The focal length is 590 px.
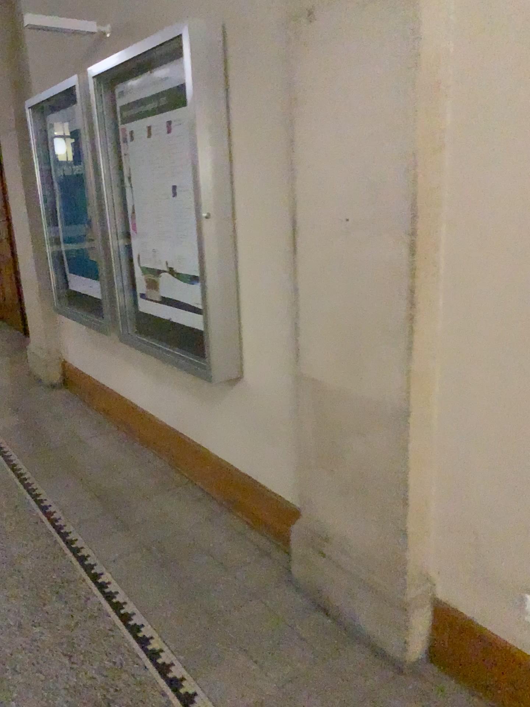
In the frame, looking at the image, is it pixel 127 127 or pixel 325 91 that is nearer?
pixel 325 91

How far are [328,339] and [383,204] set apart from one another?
51cm

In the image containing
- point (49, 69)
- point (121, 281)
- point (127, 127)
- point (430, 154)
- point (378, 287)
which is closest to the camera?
point (430, 154)

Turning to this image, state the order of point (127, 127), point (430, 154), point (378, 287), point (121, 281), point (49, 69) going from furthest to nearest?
1. point (49, 69)
2. point (121, 281)
3. point (127, 127)
4. point (378, 287)
5. point (430, 154)

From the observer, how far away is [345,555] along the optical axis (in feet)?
6.89

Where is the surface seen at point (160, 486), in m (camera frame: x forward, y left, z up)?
(3.23, 0.57, -0.77)

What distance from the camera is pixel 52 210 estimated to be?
4.32 meters

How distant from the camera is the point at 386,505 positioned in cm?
192

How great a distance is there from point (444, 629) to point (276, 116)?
188 centimetres

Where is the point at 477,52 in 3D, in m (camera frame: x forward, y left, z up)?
(1.48, -0.54, 0.74)

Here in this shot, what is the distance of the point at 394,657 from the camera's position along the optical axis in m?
1.98

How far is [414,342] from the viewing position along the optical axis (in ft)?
5.54

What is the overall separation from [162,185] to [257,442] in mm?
1327

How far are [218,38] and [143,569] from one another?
2.19m

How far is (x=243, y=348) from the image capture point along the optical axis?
269cm

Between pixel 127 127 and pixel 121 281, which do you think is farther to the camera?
pixel 121 281

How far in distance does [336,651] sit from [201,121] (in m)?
2.03

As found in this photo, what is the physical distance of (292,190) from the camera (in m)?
2.17

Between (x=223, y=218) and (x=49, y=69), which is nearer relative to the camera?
(x=223, y=218)

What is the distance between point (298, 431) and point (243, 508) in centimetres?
78

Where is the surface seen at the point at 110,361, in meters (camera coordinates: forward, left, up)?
(4.14, 1.09, -0.11)

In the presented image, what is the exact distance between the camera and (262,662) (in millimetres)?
1976

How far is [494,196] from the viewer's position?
1.52 m
